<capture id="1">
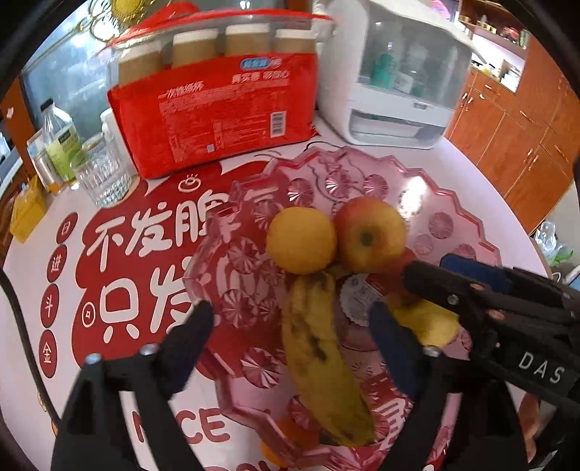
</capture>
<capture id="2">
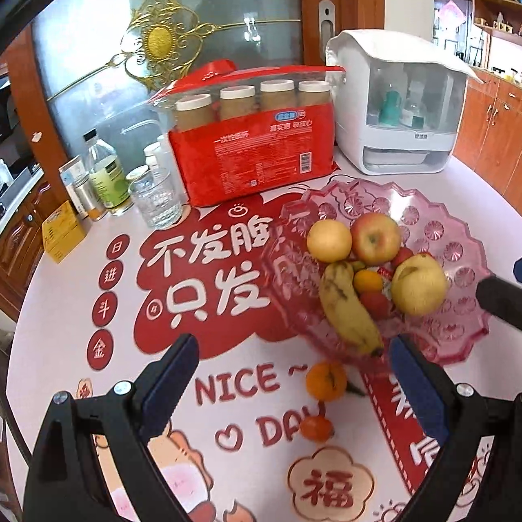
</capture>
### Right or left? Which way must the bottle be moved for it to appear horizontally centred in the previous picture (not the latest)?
Left.

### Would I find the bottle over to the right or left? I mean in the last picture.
Left.

